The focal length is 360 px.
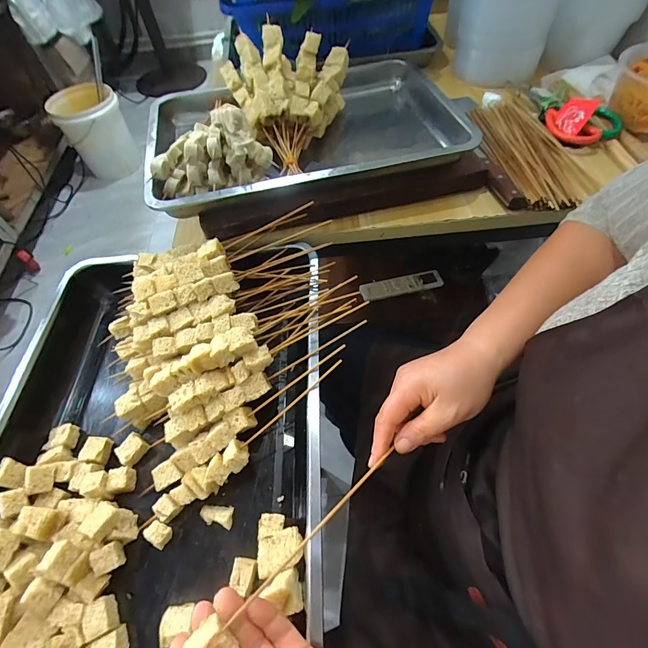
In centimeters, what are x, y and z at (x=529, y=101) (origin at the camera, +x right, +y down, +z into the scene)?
(40.4, -43.7, 71.4)

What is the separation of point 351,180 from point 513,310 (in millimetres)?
292

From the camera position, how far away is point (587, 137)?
24.15 inches

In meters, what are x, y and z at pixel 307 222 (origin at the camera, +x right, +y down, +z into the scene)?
(-0.026, -0.157, 0.560)

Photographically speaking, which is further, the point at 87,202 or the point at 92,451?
the point at 87,202

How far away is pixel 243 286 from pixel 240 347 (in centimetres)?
13.0

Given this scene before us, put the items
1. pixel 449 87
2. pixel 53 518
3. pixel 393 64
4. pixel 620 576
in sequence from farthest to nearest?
pixel 449 87, pixel 393 64, pixel 53 518, pixel 620 576

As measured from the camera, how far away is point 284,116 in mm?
550

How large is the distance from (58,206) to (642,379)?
6.994ft

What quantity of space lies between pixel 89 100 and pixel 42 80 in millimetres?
303

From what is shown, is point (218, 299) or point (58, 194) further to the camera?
point (58, 194)

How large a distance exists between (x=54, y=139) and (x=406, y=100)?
2.03 metres

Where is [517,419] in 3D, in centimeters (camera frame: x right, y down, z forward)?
(16.1, 7.9, 30.2)

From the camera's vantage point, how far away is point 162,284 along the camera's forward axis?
44.9cm

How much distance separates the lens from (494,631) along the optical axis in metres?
0.32

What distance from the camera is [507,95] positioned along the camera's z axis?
71.7 centimetres

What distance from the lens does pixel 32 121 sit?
177.9 centimetres

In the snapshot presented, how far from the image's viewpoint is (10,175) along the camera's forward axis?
156.7cm

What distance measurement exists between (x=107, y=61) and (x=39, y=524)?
268.2 centimetres

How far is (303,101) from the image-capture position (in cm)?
54.6

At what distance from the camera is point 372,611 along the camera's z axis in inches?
17.23

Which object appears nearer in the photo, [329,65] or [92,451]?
[92,451]

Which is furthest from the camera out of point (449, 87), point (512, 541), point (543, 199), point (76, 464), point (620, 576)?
point (449, 87)
